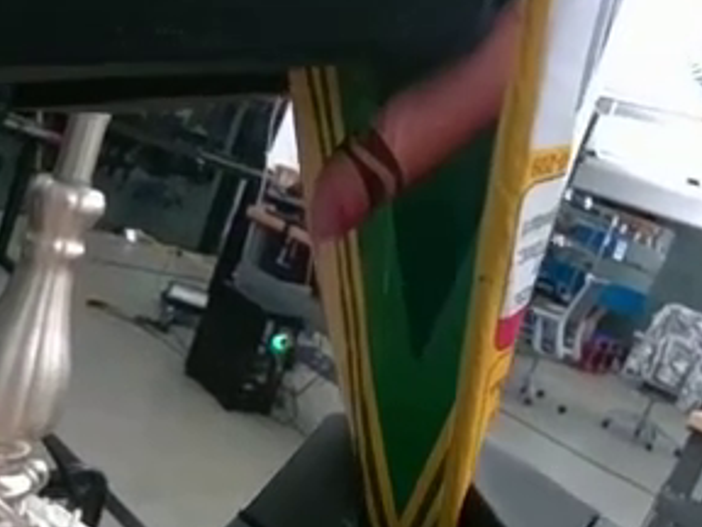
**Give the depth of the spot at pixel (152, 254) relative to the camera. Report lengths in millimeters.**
5179 millimeters

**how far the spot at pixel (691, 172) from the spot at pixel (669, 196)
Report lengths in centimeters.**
18.5 centimeters

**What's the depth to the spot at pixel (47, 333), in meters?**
0.411 meters

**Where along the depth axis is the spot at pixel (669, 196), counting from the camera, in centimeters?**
487.9 centimeters

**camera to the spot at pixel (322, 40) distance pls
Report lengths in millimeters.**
62 millimeters

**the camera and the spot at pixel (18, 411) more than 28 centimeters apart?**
yes

